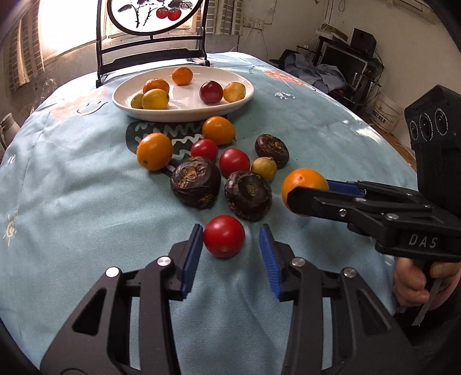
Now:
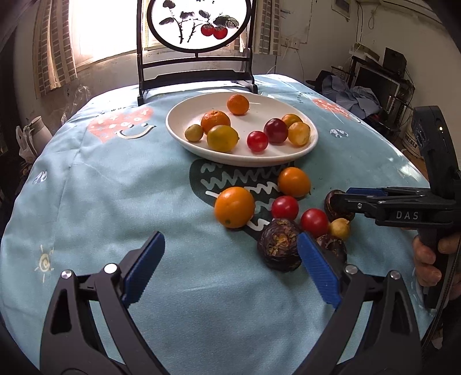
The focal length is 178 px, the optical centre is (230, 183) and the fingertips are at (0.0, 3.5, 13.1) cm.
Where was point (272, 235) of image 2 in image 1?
[181, 169]
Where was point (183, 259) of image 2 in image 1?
[109, 201]
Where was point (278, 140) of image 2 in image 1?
[213, 100]
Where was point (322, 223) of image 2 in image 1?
[241, 161]
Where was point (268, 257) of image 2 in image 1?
[176, 190]
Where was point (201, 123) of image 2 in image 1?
[143, 91]
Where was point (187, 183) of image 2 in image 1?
[124, 141]
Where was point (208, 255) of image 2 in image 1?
[130, 195]
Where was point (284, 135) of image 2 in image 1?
[219, 95]
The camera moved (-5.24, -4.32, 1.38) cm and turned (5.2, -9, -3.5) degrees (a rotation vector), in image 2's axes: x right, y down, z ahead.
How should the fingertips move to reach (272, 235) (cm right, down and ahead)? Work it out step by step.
In image 1: (181, 169)
Lens distortion: small
With the camera's turn undone = (181, 169) rotated by (-5.2, 9, 3.5) degrees = (211, 183)
Shift in x = 211 - 272 = -61 px
Pixels from centre = 211 - 230 = -19 px
Depth = (focal length · move right - pixels from centre · move ahead) / shift = (178 · (-5.24) - (-19) · 1.38) / (-61) = (-932.72 - (-26.22)) / (-61) = -906.5 / (-61) = 14.9 cm
Right of the camera ≈ 3.7 cm
Down from the camera ≈ 4.6 cm
Offset = (right, down, depth) - fingertips = (3.7, 4.6, 14.9) - (0.0, 3.5, 13.1) = (3.7, 1.1, 1.8) cm
Would closing now pinch that exact spot? maybe
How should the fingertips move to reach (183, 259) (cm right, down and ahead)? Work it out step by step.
In image 1: (109, 201)
Lens distortion: too large to triangulate
Depth ≈ 14.2 cm
Right of the camera ≈ -4.1 cm
Down from the camera ≈ 6.7 cm
Offset = (right, down, depth) - fingertips = (-4.1, 6.7, 14.2) - (0.0, 3.5, 13.1) = (-4.1, 3.2, 1.1) cm
Would closing now pinch that exact spot? no
